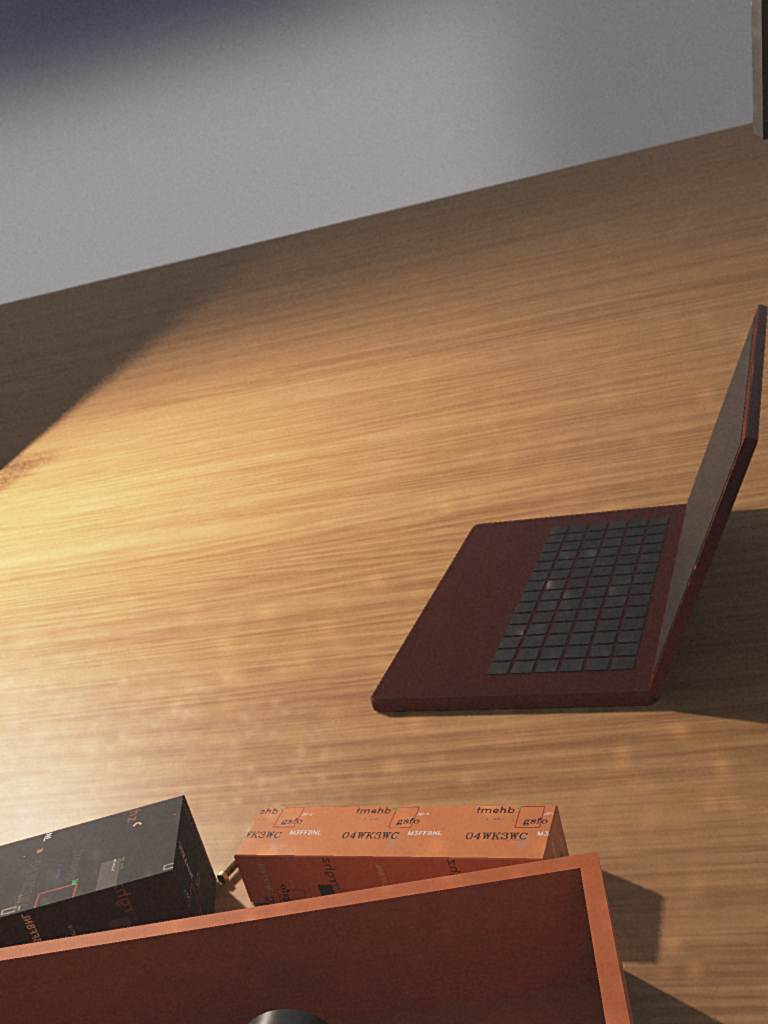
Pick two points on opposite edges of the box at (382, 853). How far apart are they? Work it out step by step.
Actual size: about 19.8 cm
Endpoints: (234, 855), (567, 852)
Size in pixels = sqrt((567 - 234)^2 + (855 - 852)^2) = 333 px
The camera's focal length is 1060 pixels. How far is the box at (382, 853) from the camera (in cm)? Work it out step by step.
Distance = focal length * actual size / size in pixels = 1060 * 19.8 / 333 = 63.0 cm
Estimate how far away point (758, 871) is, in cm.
57.3
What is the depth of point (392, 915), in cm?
51.9
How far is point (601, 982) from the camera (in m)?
0.44
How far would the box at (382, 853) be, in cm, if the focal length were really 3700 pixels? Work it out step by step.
Distance = focal length * actual size / size in pixels = 3700 * 19.8 / 333 = 220.0 cm
